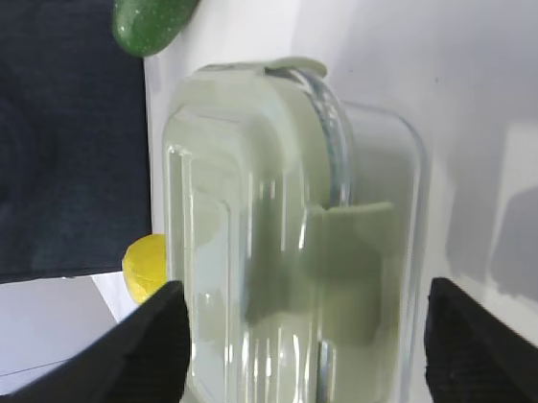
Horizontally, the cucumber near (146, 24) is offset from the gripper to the left.
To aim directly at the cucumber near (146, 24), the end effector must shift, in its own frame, up.
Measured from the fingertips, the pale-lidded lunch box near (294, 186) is 3.6 cm away.
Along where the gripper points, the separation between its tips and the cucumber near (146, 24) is 20.7 cm.
